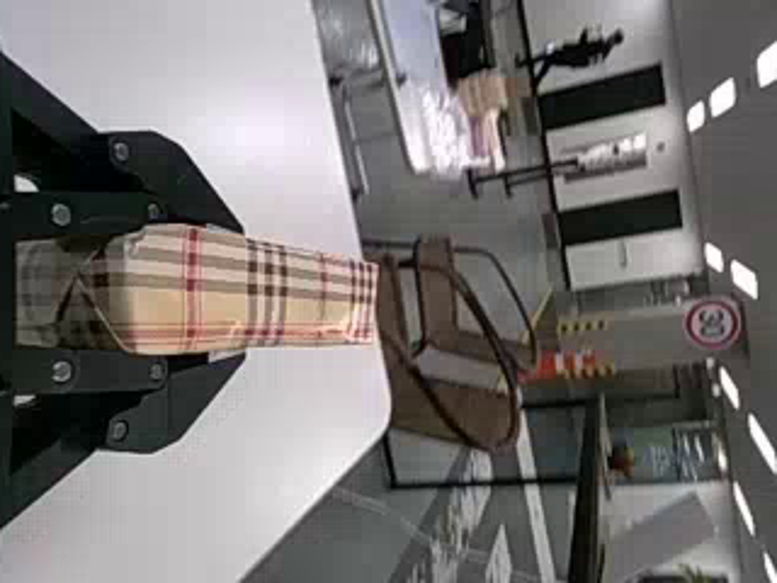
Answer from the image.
Operator: Before I pick it up, is the round sign at 712,319 wider than 0.32 m? Write 1 for yes and 0 for no.
Robot: 1
Operator: what depth is the round sign at 712,319 at
Use a full sentence.
Robot: The scene depth at the round sign at 712,319 is 4.47 m.
